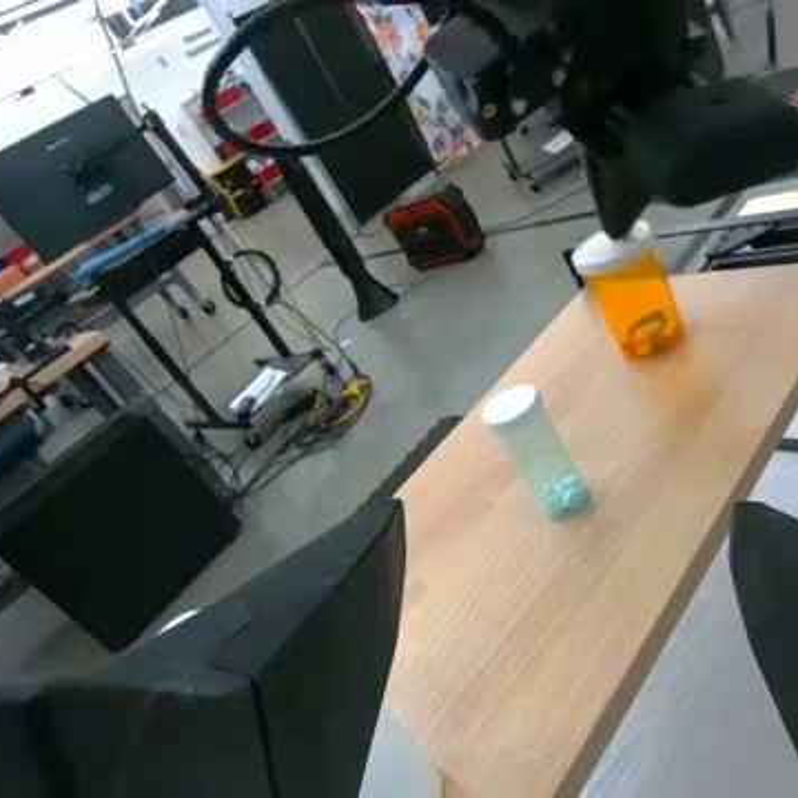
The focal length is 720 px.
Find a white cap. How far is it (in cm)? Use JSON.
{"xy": [604, 253], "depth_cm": 39.4}
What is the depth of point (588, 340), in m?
0.458
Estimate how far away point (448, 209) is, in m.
3.694
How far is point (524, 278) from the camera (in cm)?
326.5
